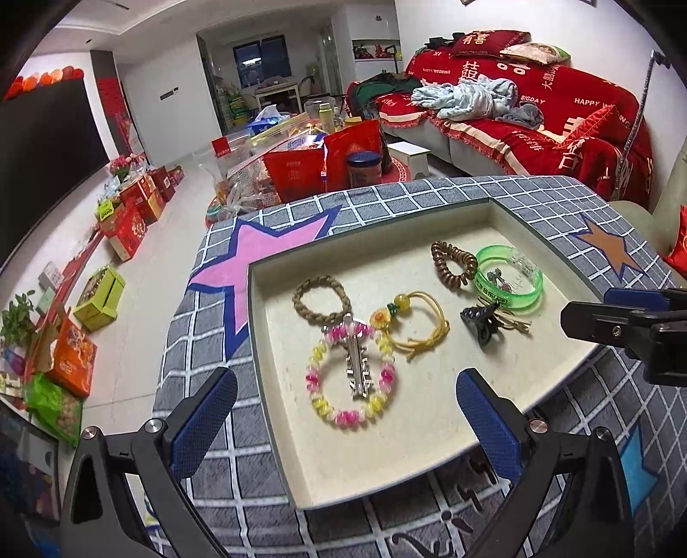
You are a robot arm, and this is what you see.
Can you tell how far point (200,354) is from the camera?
Estimated at 21.6 centimetres.
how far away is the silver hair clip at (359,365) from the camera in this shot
Estimated at 18.4 centimetres.
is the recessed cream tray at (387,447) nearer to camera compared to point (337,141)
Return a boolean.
true
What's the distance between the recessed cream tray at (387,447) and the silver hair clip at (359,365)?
That's roughly 6.1 centimetres.
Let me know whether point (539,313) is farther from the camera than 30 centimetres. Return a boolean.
false
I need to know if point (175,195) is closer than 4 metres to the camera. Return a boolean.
true
